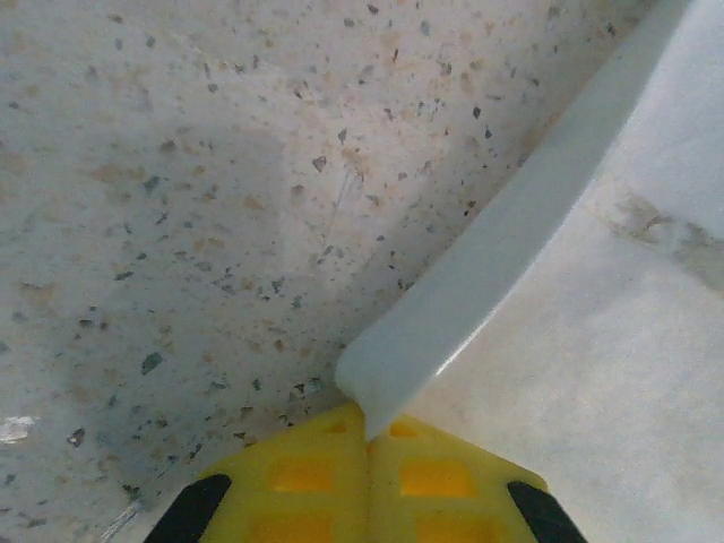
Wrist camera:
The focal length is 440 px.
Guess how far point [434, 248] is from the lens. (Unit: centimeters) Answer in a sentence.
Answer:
I'd estimate 9.7 cm.
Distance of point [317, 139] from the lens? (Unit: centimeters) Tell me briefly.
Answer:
Somewhere near 8.4 cm.
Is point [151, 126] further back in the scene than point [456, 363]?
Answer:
No.
